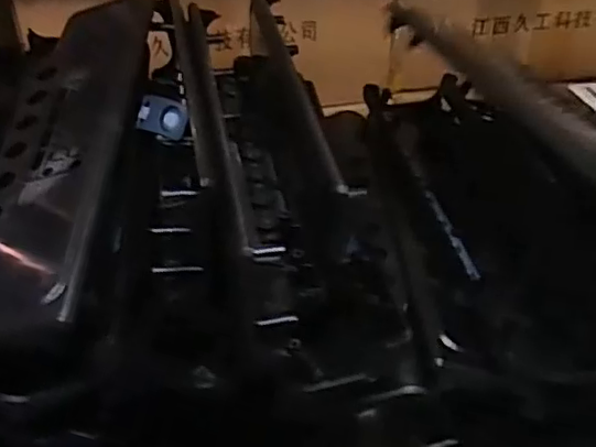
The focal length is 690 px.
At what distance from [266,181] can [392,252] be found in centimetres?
8.1

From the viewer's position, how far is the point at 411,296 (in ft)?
1.187

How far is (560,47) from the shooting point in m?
1.117

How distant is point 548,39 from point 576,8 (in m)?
0.058

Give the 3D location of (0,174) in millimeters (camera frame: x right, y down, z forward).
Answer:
(-140, -23, 312)

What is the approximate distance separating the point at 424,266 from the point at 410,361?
0.057 m

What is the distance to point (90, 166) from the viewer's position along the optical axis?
0.970 feet

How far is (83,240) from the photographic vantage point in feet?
0.880

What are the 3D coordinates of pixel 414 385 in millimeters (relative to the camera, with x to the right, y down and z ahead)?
(55, 78, 337)

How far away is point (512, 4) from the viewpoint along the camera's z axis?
107.1 cm

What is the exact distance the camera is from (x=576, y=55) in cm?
112.4

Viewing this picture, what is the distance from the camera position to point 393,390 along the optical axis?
1.107ft

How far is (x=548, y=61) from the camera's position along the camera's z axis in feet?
3.699

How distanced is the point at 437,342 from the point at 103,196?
16.7 cm

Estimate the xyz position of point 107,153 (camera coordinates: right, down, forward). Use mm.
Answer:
(-86, -32, 302)

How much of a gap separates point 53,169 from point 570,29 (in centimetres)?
100.1

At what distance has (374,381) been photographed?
336mm
